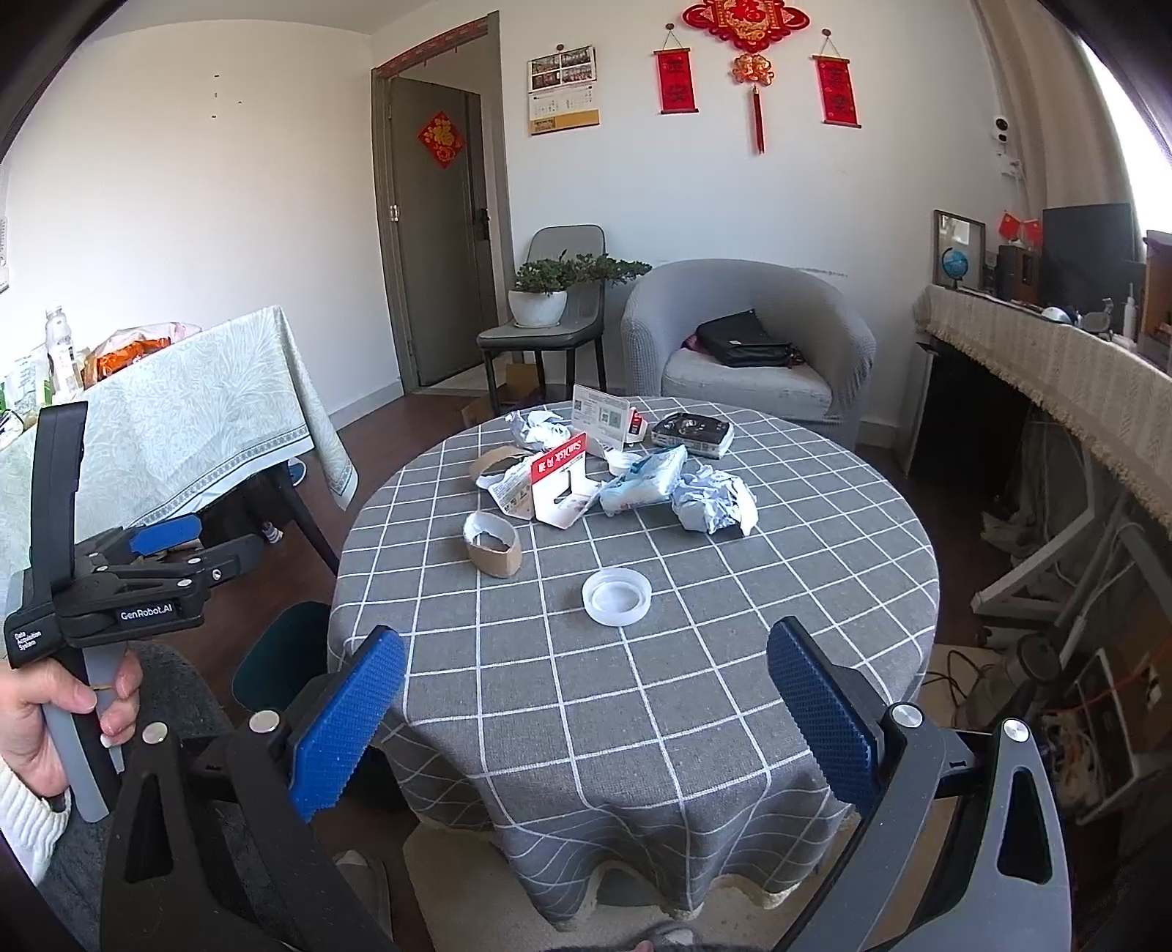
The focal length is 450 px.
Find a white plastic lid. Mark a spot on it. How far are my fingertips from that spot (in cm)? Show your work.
Where the fingertips would meet: at (588, 617), depth ≈ 12.9 cm
White plastic lid: at (616, 596), depth ≈ 26.6 cm
Ahead = object depth − fingertip depth = 26.6 − 12.9 = 13.7 cm
Right of the fingertips ≈ 1.8 cm
Down from the fingertips ≈ 2.5 cm
Total distance = √(ahead² + right² + down²) = √(13.7² + 1.8² + 2.5²) = 14.0 cm
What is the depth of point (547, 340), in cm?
147.2
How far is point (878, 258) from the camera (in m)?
1.236
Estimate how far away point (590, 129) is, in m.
1.395
